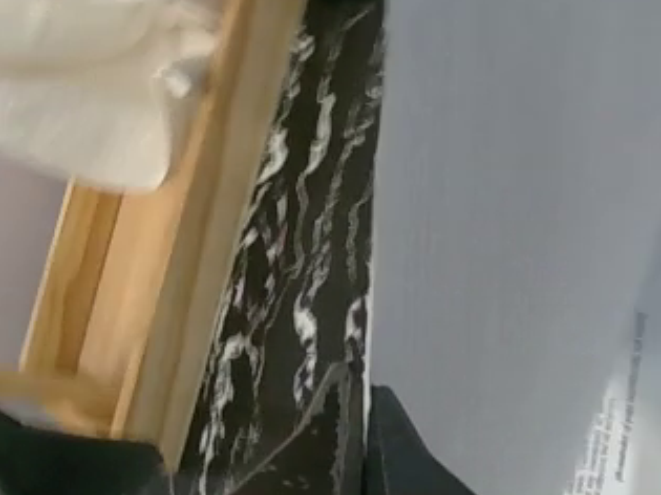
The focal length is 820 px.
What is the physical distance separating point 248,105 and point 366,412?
49.4 centimetres

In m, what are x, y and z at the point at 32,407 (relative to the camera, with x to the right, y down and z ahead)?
(-0.230, 0.124, 0.639)

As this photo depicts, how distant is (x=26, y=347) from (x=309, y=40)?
0.380 metres

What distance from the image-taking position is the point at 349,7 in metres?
0.567

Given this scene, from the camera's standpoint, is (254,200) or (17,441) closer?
(17,441)

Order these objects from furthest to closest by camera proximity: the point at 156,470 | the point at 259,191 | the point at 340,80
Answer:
the point at 259,191, the point at 340,80, the point at 156,470

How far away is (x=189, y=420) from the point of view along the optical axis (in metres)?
0.592

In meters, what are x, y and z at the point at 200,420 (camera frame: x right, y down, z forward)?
(-0.091, 0.123, 0.580)

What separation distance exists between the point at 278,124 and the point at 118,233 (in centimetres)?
23.3

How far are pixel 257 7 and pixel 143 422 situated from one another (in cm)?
30.0

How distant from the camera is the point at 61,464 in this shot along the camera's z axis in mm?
347

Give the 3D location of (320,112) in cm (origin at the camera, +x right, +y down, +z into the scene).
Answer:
(-0.6, -9.0, 56.2)

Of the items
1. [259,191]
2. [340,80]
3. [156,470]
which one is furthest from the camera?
[259,191]

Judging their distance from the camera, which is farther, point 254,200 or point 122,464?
point 254,200

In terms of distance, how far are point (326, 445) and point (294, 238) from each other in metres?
0.443

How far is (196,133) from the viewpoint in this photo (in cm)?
58.0

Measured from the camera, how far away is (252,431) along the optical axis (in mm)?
528

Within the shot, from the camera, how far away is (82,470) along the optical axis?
0.343 metres

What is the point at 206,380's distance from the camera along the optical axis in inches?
23.08

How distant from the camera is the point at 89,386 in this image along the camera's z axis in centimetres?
66.3

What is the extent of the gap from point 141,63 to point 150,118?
4.9 centimetres

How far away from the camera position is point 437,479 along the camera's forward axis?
0.305ft

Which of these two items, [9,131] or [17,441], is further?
[9,131]
